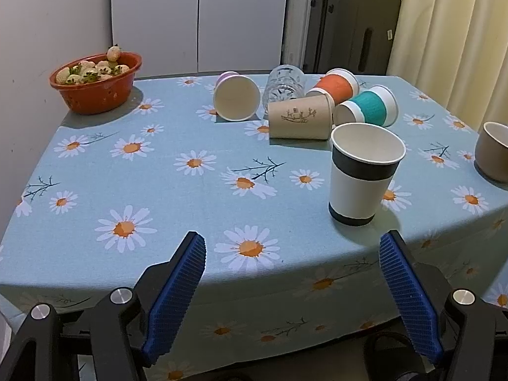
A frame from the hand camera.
If this shot were printed on clear film and looked at from the back, would the pink-banded cup at pixel x=236, y=96 appear on the left or right of the orange-sleeved cup at pixel x=335, y=86?
right
If the aim is to nudge the pink-banded cup at pixel x=236, y=96 so it ends up nearer the orange-sleeved cup at pixel x=335, y=86, should the gripper contact the pink-banded cup at pixel x=236, y=96 on its right or left side from the camera's perspective?
left
